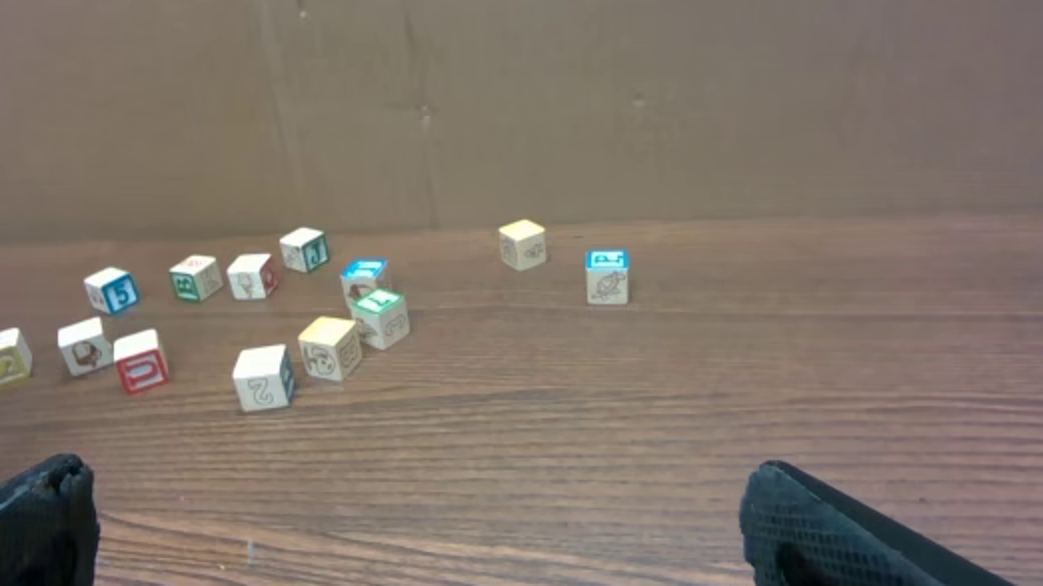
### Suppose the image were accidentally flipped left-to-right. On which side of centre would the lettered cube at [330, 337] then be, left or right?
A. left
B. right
B.

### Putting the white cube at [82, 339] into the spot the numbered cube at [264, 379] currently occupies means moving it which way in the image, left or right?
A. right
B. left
A.

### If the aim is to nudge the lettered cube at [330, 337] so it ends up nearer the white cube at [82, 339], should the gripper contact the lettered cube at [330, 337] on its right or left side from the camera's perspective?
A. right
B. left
A.

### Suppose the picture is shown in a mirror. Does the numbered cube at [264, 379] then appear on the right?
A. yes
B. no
A.

